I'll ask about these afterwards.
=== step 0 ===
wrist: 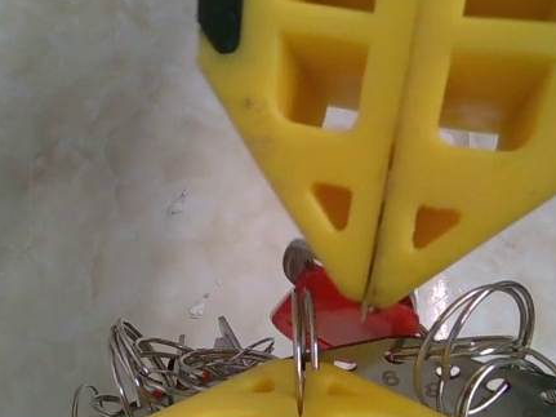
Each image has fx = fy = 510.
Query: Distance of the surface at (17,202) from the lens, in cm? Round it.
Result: Roughly 24 cm.
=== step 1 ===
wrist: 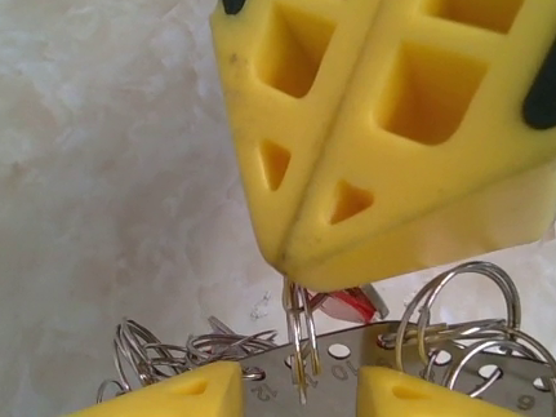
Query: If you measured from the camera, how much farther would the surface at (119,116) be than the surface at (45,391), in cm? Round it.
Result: Roughly 9 cm.
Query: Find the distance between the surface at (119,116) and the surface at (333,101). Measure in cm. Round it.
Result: Roughly 27 cm.
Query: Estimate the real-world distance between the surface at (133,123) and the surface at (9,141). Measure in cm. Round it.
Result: Roughly 7 cm.
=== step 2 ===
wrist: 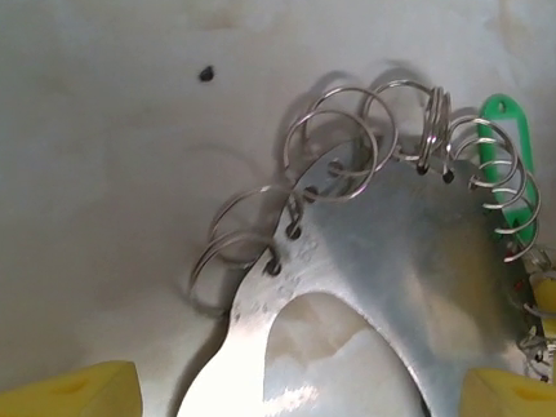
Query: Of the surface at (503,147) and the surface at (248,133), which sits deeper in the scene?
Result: The surface at (503,147).
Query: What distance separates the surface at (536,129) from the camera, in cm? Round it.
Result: Roughly 17 cm.
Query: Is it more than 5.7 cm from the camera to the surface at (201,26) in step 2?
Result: Yes.
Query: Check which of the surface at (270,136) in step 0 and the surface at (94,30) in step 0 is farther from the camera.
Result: The surface at (94,30) in step 0.
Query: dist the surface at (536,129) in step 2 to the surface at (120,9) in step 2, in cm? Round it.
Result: Roughly 14 cm.
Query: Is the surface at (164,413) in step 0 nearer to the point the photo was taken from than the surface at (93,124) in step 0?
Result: Yes.
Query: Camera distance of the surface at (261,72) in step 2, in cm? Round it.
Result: Roughly 12 cm.
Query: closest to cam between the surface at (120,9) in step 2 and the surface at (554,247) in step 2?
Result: The surface at (120,9) in step 2.
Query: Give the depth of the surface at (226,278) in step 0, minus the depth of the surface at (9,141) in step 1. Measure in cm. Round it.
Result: -6 cm.
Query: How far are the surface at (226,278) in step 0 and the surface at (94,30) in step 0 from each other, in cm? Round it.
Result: Roughly 17 cm.
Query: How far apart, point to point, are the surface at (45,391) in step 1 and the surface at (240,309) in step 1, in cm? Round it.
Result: Roughly 9 cm.
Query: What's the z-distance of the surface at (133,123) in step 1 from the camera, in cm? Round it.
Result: Roughly 30 cm.
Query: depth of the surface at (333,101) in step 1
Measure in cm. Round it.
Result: Roughly 6 cm.
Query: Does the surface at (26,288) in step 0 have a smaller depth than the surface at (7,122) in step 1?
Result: Yes.
